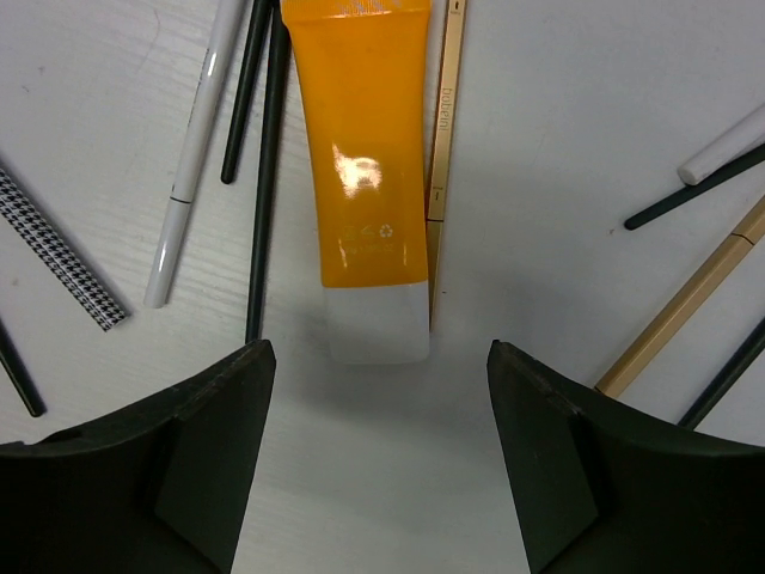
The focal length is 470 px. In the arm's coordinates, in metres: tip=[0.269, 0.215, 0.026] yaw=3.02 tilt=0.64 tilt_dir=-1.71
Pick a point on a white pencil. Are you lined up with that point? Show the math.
White pencil: at (227, 23)
Going straight down, the gripper lands at: (378, 342)
Offset right in the image ≈ -0.047 m
Offset up in the image ≈ 0.102 m
Image right, in the arm's axes = (cos(yaw), sin(yaw)) = (cos(3.02), sin(3.02)) = (-0.993, 0.121)
Image up, in the arm's axes = (-sin(yaw), cos(yaw)) = (-0.121, -0.993)
Move = offset right × image right + offset up × image up = -0.047 × (-0.993, 0.121) + 0.102 × (-0.121, -0.993) = (0.034, -0.107) m
New position = tip + move = (0.269, 0.215) + (0.034, -0.107) = (0.303, 0.108) m
Distance to move = √(0.034² + (-0.107)²) = 0.112 m
Lined up (within 0.02 m)? 0.112 ≥ 0.02, so no
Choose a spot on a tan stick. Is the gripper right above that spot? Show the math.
Tan stick: at (732, 251)
Going straight down, the gripper lands at: (378, 342)
Offset right in the image ≈ 0.125 m
Offset up in the image ≈ 0.027 m
Image right, in the arm's axes = (cos(yaw), sin(yaw)) = (cos(3.02), sin(3.02)) = (-0.993, 0.121)
Image up, in the arm's axes = (-sin(yaw), cos(yaw)) = (-0.121, -0.993)
Move = offset right × image right + offset up × image up = 0.125 × (-0.993, 0.121) + 0.027 × (-0.121, -0.993) = (-0.127, -0.012) m
New position = tip + move = (0.269, 0.215) + (-0.127, -0.012) = (0.142, 0.203) m
Distance to move = √((-0.127)² + (-0.012)²) = 0.128 m
Lined up (within 0.02 m)? 0.128 ≥ 0.02, so no
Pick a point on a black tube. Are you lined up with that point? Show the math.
Black tube: at (277, 74)
Going straight down, the gripper lands at: (378, 342)
Offset right in the image ≈ -0.032 m
Offset up in the image ≈ 0.086 m
Image right, in the arm's axes = (cos(yaw), sin(yaw)) = (cos(3.02), sin(3.02)) = (-0.993, 0.121)
Image up, in the arm's axes = (-sin(yaw), cos(yaw)) = (-0.121, -0.993)
Move = offset right × image right + offset up × image up = -0.032 × (-0.993, 0.121) + 0.086 × (-0.121, -0.993) = (0.021, -0.089) m
New position = tip + move = (0.269, 0.215) + (0.021, -0.089) = (0.290, 0.126) m
Distance to move = √(0.021² + (-0.089)²) = 0.091 m
Lined up (within 0.02 m)? 0.091 ≥ 0.02, so no
